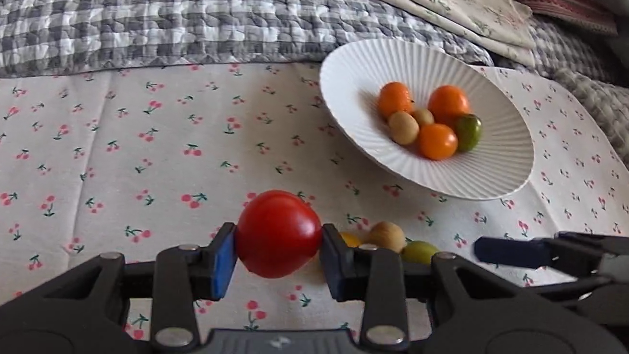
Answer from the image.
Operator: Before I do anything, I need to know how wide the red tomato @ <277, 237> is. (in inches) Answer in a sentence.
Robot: Edge to edge, the red tomato @ <277, 237> spans 1.4 inches.
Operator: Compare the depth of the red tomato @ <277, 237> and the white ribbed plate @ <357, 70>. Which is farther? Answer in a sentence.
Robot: For the red tomato @ <277, 237> versus the white ribbed plate @ <357, 70>, the deeper object is the white ribbed plate.
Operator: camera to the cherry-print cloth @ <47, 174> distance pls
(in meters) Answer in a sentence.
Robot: The estimated depth of the cherry-print cloth @ <47, 174> from the camera is 0.246 meters.
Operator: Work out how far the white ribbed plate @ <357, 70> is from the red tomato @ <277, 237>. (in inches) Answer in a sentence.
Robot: The distance of the white ribbed plate @ <357, 70> from the red tomato @ <277, 237> is about 9.8 inches.
